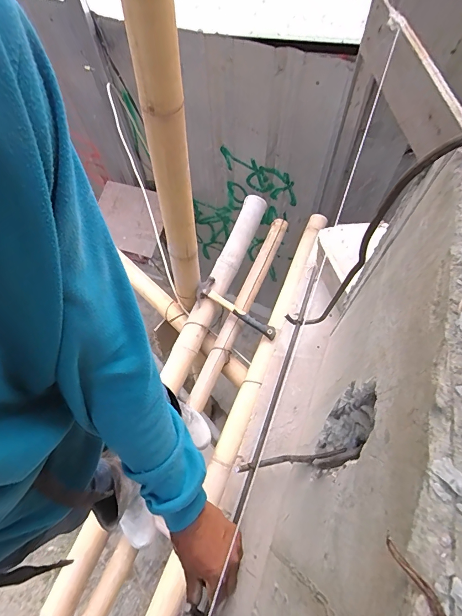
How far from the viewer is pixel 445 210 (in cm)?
25.8

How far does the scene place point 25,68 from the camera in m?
0.18

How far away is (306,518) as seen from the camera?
1.188ft

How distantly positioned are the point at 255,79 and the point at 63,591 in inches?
69.07

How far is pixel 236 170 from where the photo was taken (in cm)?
174.2

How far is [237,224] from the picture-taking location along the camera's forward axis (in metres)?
1.44

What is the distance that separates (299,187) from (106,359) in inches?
61.05

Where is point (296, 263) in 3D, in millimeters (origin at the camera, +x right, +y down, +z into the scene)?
(253, -172, 1417)

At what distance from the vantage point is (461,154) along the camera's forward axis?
269 mm

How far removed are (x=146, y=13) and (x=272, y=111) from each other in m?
0.92

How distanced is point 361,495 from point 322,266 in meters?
0.49

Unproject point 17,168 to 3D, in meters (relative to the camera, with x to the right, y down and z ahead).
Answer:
(-0.110, -0.072, 0.189)

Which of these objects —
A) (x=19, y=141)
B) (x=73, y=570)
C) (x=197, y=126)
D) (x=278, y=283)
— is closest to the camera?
(x=19, y=141)

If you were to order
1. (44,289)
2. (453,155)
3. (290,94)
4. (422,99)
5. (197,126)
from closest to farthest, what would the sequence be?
(44,289) → (453,155) → (422,99) → (290,94) → (197,126)

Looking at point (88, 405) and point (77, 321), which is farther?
point (88, 405)

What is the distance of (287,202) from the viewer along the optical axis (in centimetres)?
181.0

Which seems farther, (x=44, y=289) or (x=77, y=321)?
(x=77, y=321)

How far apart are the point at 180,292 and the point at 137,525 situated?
738mm

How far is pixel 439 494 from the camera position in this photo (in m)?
0.16

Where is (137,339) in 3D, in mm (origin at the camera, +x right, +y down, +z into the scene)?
(-88, 30, 346)

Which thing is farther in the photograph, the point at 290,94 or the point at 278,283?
the point at 278,283

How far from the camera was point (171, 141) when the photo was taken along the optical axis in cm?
82.0

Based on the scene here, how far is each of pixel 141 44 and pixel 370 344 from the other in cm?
63.5
